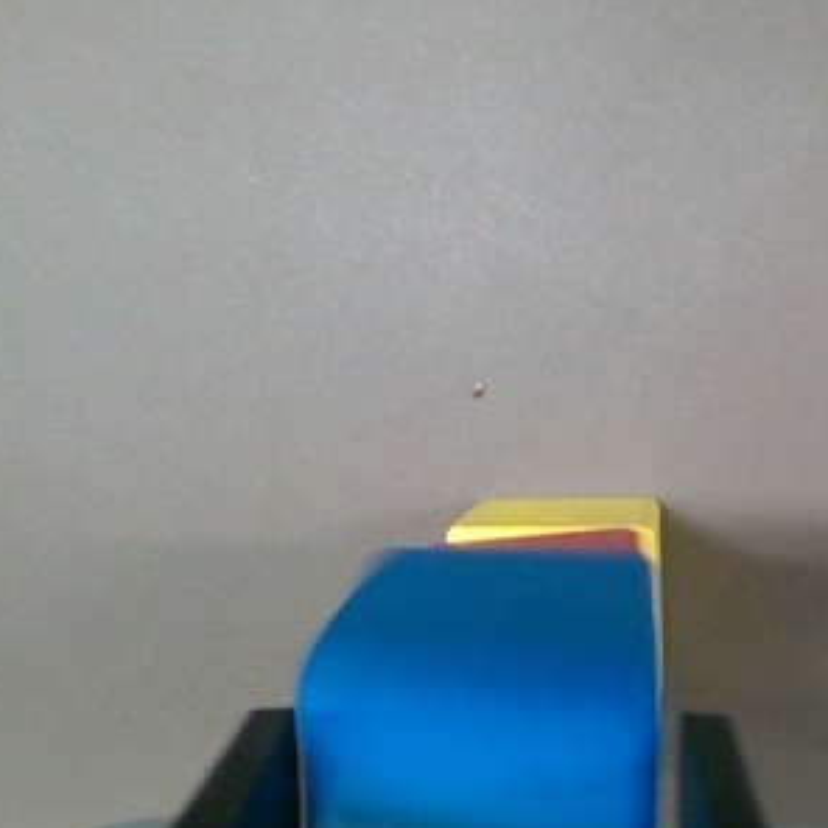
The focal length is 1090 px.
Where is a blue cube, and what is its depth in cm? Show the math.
Location: (485, 767)
Edge pixels: (306, 772), (655, 772)
Apparent size = 655 - 306 = 349 px
Physical size: about 4.6 cm
Depth = focal length * physical size / apparent size = 1090 * 4.6 / 349 = 14.4 cm
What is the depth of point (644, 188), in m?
0.291
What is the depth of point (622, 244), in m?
0.292
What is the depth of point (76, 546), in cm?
31.1
